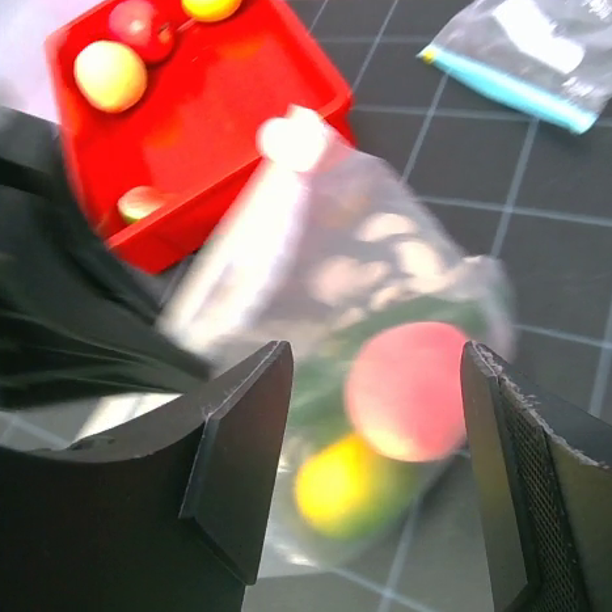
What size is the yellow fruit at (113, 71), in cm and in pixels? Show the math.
Actual size ≈ 8.5 cm
Edges: (87, 98), (134, 51)
Size in the image = √((134 - 87)² + (98 - 51)²) = 66 px
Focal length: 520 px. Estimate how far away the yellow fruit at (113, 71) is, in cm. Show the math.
Depth = focal length × actual size / size in the image = 520 × 8.5 / 66 = 67.0 cm
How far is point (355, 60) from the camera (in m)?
0.61
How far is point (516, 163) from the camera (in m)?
0.48
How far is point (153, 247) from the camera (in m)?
0.50
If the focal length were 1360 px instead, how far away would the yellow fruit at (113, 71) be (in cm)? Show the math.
Depth = focal length × actual size / size in the image = 1360 × 8.5 / 66 = 175.2 cm
